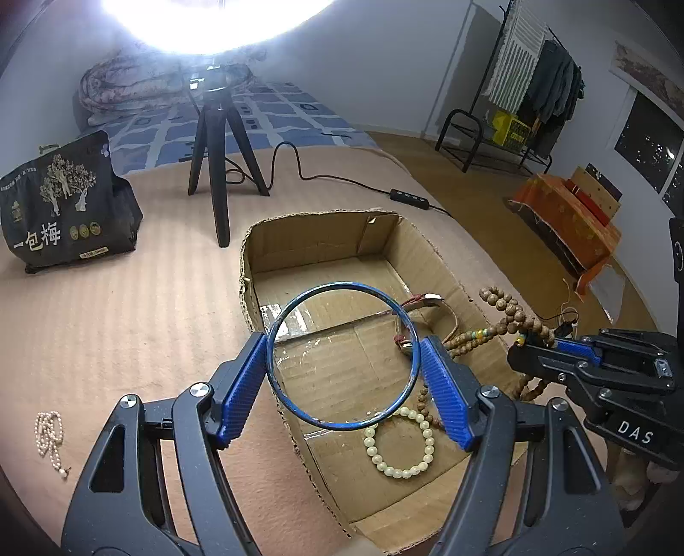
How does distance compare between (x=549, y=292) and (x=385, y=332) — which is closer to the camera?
(x=385, y=332)

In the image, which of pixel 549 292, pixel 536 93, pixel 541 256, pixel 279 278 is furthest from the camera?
pixel 536 93

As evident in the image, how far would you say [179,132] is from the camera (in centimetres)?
51.0

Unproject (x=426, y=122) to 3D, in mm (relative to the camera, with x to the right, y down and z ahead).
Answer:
(662, -1172, 1779)

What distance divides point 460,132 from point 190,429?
2.48m

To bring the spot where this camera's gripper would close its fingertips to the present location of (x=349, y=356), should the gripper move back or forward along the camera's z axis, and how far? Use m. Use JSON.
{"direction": "forward", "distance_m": 0.086}

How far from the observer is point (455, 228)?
41.3 centimetres

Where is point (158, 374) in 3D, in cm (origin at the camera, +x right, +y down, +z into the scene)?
(-15.4, 8.6, 16.8)

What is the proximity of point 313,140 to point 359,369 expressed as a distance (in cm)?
52.3

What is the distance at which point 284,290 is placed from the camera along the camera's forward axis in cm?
24.5

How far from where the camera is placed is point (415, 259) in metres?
0.27

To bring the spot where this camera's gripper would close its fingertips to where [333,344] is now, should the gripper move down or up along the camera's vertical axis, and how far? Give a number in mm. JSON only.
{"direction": "down", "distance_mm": 29}

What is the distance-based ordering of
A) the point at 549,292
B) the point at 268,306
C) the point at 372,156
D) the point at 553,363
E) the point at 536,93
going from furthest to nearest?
1. the point at 536,93
2. the point at 549,292
3. the point at 372,156
4. the point at 268,306
5. the point at 553,363

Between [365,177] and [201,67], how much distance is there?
1.095 feet

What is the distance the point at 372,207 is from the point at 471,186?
135.3 centimetres

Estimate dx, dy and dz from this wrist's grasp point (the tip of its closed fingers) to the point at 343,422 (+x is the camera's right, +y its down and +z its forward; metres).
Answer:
(0.001, 0.081, 0.046)

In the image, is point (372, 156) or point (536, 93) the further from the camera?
point (536, 93)

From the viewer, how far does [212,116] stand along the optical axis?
21.9cm

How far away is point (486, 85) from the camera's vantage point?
1.25m

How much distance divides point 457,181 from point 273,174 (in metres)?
1.36

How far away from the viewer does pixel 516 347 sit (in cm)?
12.2

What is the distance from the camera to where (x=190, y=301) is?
0.22 metres

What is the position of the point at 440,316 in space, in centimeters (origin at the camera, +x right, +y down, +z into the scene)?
(9.4, 4.4, 24.1)

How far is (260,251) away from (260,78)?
139.3 centimetres

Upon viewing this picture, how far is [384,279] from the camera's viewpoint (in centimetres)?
28.2

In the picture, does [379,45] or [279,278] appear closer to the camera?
[279,278]

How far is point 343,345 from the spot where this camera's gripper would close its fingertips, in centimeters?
9.6
